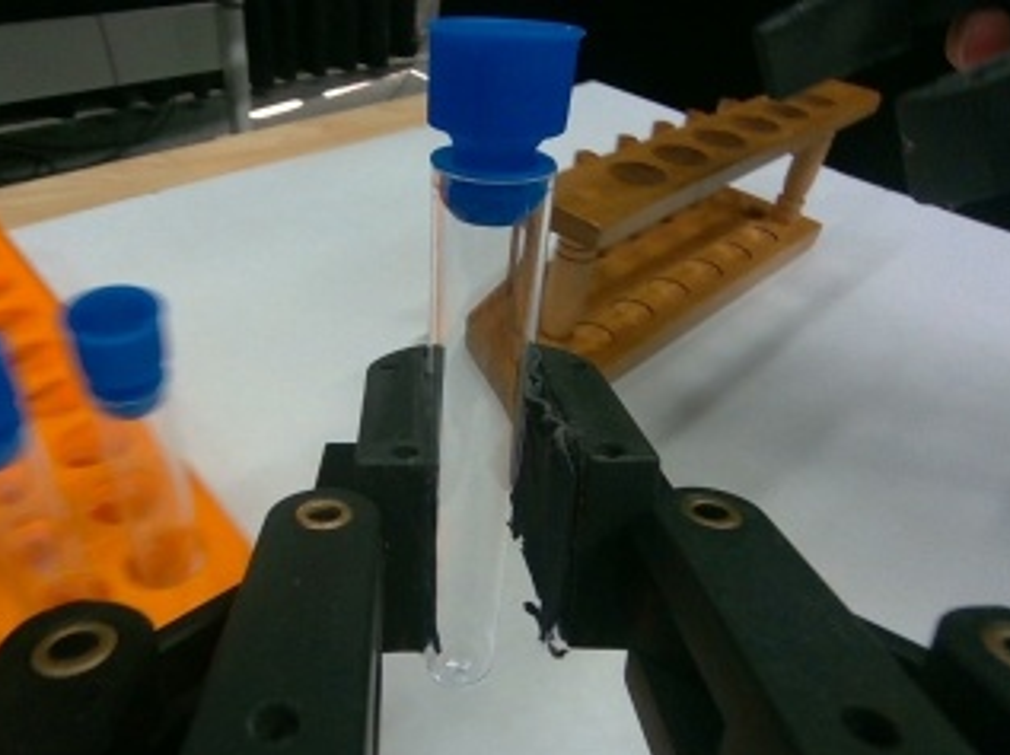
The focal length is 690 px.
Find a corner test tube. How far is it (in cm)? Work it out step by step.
Location: (113, 316)
Opposite edges: (99, 442), (178, 429)
Size in the image = √((178 - 99)² + (442 - 429)²) = 80 px
Real size ≈ 1.4 cm
Depth = focal length · real size / size in the image = 690 · 1.4 / 80 = 12.1 cm
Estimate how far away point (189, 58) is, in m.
1.67
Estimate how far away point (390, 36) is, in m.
2.45
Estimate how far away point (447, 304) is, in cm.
7.4
